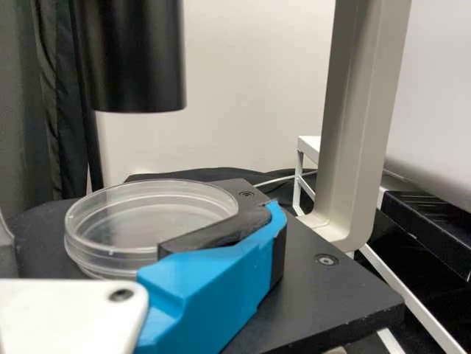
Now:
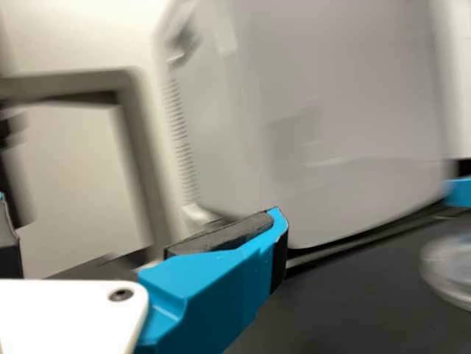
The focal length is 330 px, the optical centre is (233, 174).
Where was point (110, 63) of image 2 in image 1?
out of view
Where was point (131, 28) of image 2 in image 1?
out of view
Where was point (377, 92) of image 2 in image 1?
out of view
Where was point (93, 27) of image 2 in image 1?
out of view
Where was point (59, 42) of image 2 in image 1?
out of view
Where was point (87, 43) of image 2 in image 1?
out of view
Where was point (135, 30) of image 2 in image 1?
out of view
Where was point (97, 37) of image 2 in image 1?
out of view
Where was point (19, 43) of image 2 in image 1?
out of view
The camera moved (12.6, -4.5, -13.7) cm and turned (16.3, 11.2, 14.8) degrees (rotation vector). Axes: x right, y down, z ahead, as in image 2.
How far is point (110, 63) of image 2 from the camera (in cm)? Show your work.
Same point in image 1: out of view, so can't triangulate
Depth ≈ 47.4 cm
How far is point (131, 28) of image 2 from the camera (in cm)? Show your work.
Same point in image 1: out of view, so can't triangulate
Depth ≈ 48.2 cm
